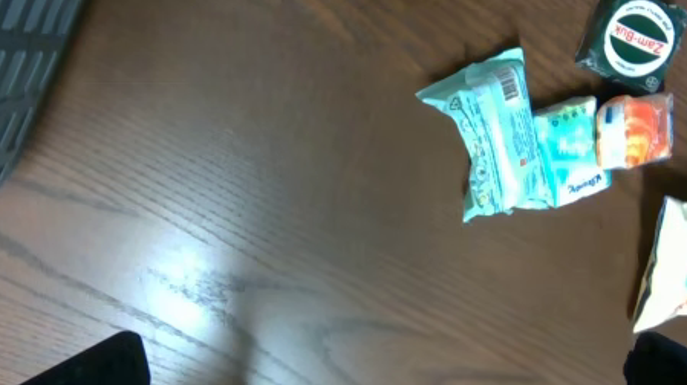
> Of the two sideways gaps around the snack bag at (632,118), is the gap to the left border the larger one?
yes
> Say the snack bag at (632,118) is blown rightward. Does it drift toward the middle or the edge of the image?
the edge
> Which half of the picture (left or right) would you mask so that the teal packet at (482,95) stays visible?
left
